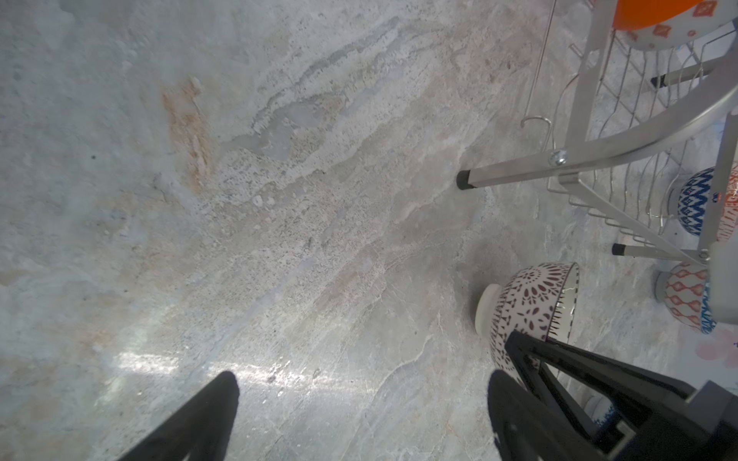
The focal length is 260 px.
<question>the depth at point (x=93, y=384)? Round it. Say it as you would aloud.</question>
<answer>thirteen centimetres</answer>
<question>How far is point (x=388, y=431) from me, looking through this camera? Round it. Say it as you would aloud.</question>
<answer>twenty-two centimetres</answer>
<question>what's the real distance point (x=580, y=413) to point (x=93, y=384)
Round it. Say it as you would aloud.</question>
<answer>twenty-eight centimetres</answer>
<question>I'd like to know the distance between point (x=388, y=431) and point (x=621, y=258). Round it. Say it as you would aloud.</question>
<answer>forty-one centimetres</answer>
<question>How far back from the lens is point (x=381, y=297)? Round it. Say it as you would aloud.</question>
<answer>twenty-one centimetres</answer>
<question>depth of point (x=86, y=375)
Round it. Say it as you would aloud.</question>
<answer>thirteen centimetres</answer>
